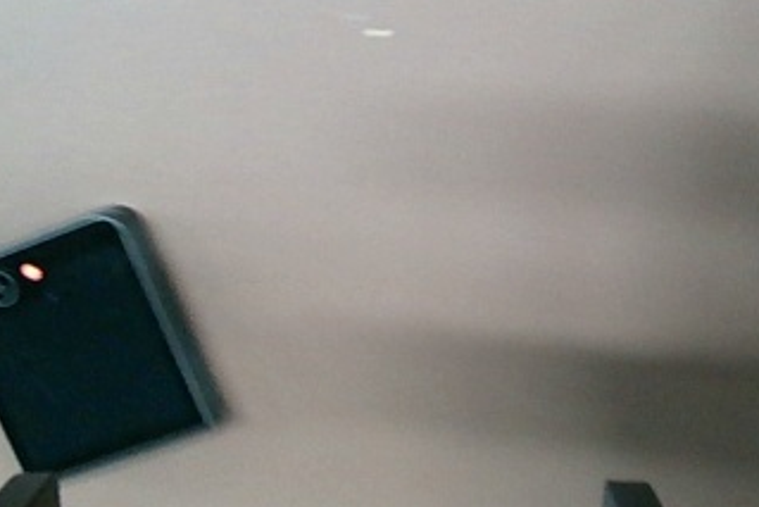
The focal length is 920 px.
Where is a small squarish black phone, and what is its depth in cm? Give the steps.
Pixel: (82, 341)
Opposite edges: (34, 239), (129, 454)
Apparent size = √((129 − 34)² + (454 − 239)²) = 235 px
Physical size ≈ 8.1 cm
Depth = focal length × physical size / apparent size = 920 × 8.1 / 235 = 31.7 cm
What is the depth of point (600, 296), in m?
0.304
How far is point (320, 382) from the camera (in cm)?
31.8
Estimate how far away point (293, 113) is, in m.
0.301
